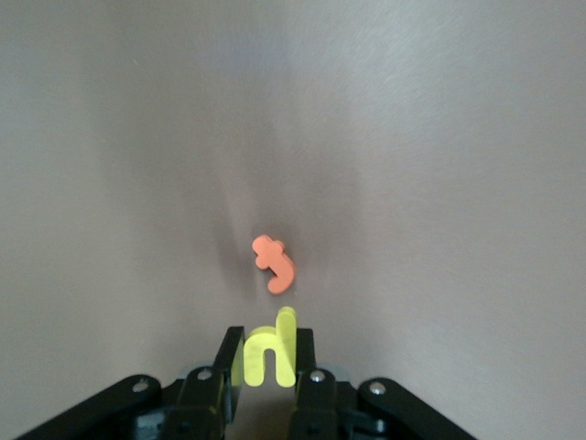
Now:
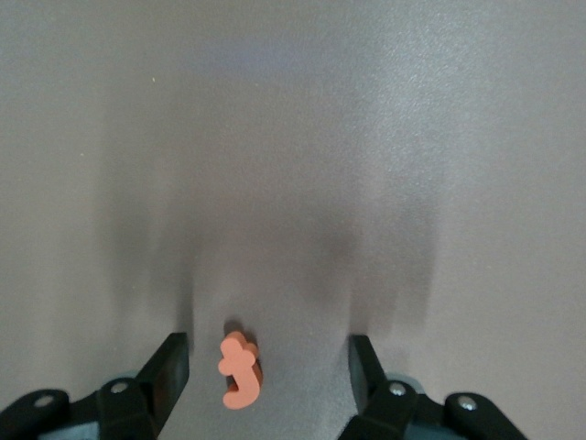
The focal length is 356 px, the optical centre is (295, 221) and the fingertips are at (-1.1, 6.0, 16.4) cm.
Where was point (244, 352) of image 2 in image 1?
[273, 247]
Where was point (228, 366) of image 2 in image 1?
[263, 260]
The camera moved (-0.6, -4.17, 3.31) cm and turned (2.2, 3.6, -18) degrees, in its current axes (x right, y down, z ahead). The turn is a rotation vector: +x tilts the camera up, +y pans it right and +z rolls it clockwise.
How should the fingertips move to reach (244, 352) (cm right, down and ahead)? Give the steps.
Same point in image 1: (273, 247)
Lens distortion: small
Without the rotation = (273, 247) rotated by (-2.2, -3.6, 18) degrees = (241, 249)
Shift in y = 249 − 352 = -103 px
Pixels from centre = 249 − 221 = 28 px
Depth = (focal length × move down − pixels from centre × move ahead) / shift = (356 × (-4.17) − 28 × 3.31) / (-103) = (-1484.52 − 92.68) / (-103) = -1577.2 / (-103) = 15.3 cm
Right of the camera = (x − centre x) × depth / focal length = (244 − 295) × 15.3 / 356 = -2.2 cm
Down from the camera = (y − centre y) × depth / focal length = (352 − 221) × 15.3 / 356 = 5.6 cm
Offset = (right, down, depth) − fingertips = (-2.2, 5.6, 15.3) − (-1.1, 6.0, 16.4) = (-1.1, -0.4, -1.1) cm
Between the fingers? yes
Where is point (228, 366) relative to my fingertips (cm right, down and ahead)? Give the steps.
Same point in image 1: (263, 260)
Lens distortion: small
Without the rotation = (263, 260) rotated by (-2.2, -3.6, 18) degrees = (228, 259)
Shift in y = 259 − 366 = -107 px
Pixels from centre = 259 − 221 = 38 px
Depth = (focal length × move down − pixels from centre × move ahead) / shift = (356 × (-4.17) − 38 × 3.31) / (-107) = (-1484.52 − 125.78) / (-107) = -1610.3 / (-107) = 15.0 cm
Right of the camera = (x − centre x) × depth / focal length = (228 − 295) × 15.0 / 356 = -2.8 cm
Down from the camera = (y − centre y) × depth / focal length = (366 − 221) × 15.0 / 356 = 6.1 cm
Offset = (right, down, depth) − fingertips = (-2.8, 6.1, 15.0) − (-1.1, 6.0, 16.4) = (-1.7, 0.1, -1.4) cm
Between the fingers? yes
